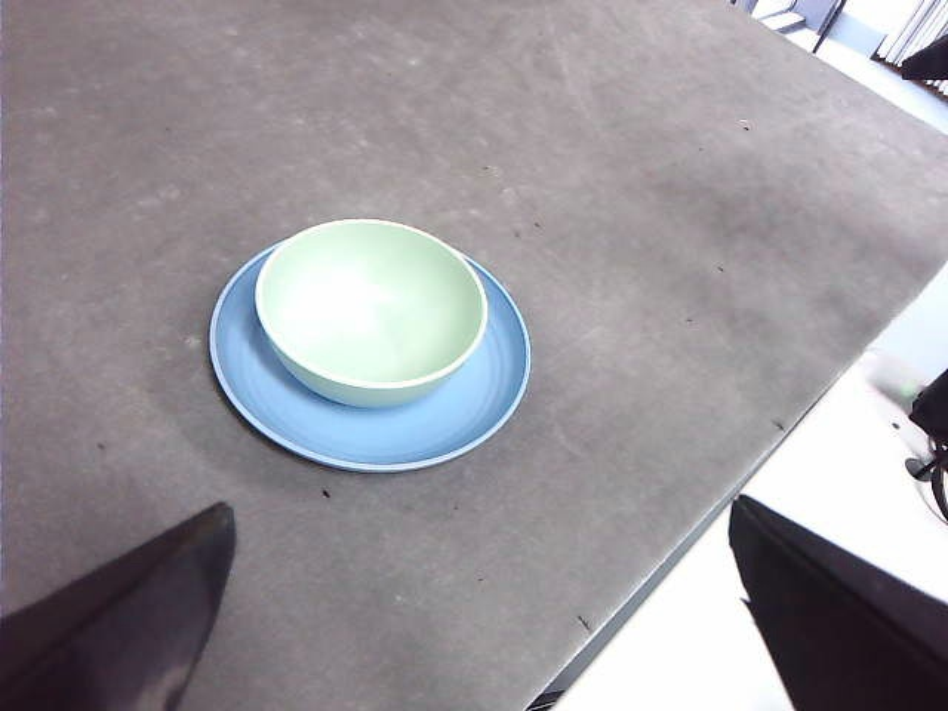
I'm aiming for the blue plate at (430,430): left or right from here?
left

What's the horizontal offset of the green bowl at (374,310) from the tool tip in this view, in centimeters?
left by 7.9 centimeters

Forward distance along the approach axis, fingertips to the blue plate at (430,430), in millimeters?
268 millimeters

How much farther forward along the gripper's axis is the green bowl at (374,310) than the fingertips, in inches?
13.7 inches

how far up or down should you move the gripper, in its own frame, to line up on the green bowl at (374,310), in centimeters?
down by 6.4 centimeters

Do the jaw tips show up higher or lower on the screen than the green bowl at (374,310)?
lower

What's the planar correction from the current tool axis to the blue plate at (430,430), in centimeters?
left by 3.5 centimeters and down by 11.7 centimeters

